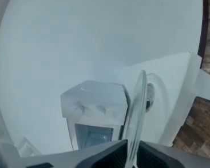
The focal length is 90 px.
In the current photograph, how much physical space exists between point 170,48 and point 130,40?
35.2 cm

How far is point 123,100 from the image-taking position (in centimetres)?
32.8

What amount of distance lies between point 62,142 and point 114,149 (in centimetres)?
108.8

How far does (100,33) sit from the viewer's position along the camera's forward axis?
2.087 ft

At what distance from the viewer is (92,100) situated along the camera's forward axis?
11.87 inches

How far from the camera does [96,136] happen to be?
637 millimetres

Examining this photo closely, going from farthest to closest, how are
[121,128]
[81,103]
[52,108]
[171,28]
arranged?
1. [52,108]
2. [171,28]
3. [121,128]
4. [81,103]

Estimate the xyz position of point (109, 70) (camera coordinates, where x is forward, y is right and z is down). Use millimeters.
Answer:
(668, 28, -102)

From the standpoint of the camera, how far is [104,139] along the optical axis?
2.009 ft

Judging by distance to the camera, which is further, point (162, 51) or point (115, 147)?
point (162, 51)

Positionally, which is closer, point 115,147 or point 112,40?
point 115,147

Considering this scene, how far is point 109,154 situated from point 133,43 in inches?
27.48

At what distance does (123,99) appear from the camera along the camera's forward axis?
0.332 m

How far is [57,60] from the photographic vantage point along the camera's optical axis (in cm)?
70.5

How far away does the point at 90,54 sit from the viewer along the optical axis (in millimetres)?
667

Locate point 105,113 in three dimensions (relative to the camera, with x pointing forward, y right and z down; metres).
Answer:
(0.299, -0.001, 0.103)

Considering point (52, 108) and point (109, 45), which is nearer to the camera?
point (109, 45)

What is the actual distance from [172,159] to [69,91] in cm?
35.4

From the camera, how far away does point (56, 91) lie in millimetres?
746

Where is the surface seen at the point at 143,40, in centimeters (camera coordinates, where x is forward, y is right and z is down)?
(60.1, 27.8, -35.2)

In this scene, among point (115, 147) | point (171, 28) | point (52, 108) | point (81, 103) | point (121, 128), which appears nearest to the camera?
point (115, 147)

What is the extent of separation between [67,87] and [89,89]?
1.312 ft

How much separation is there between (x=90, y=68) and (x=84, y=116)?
43.9cm
